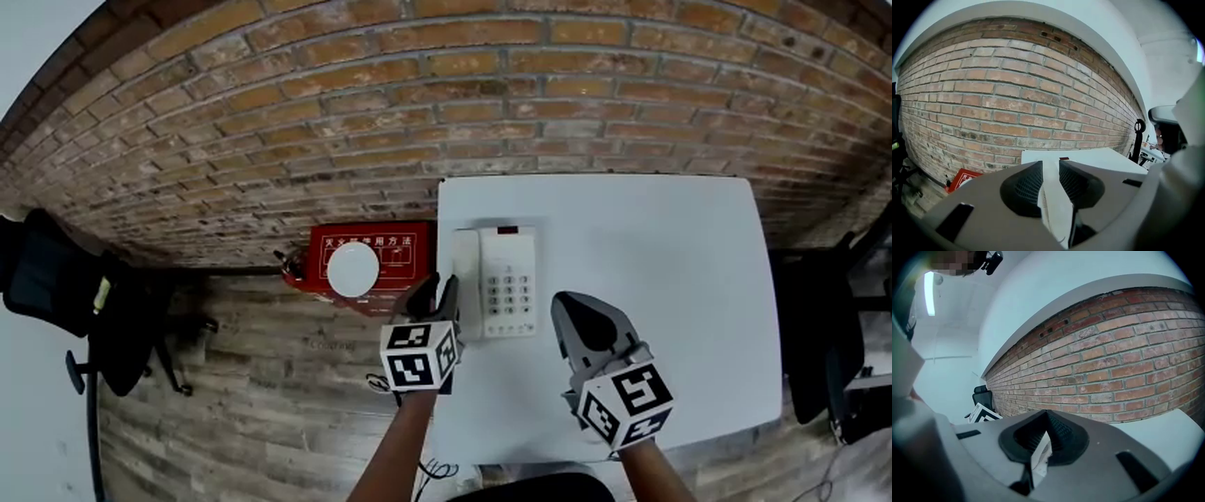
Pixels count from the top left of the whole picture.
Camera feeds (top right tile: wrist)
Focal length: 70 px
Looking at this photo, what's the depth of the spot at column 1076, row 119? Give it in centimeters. 41.4
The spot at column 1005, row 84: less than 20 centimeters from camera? no
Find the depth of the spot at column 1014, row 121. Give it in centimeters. 31.4
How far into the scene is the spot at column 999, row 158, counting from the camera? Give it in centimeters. 33.0
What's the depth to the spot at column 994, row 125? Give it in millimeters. 290
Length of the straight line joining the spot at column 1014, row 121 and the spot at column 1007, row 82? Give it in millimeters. 172
